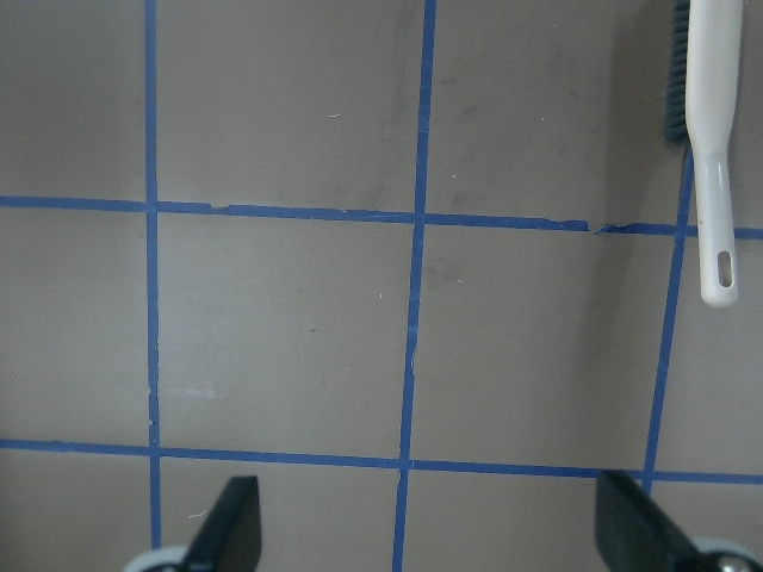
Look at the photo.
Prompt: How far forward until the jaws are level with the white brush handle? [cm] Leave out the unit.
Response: 28.8

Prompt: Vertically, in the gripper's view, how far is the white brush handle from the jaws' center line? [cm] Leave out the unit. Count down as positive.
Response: -23.5

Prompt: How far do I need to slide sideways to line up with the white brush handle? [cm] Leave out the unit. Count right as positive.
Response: +23.7

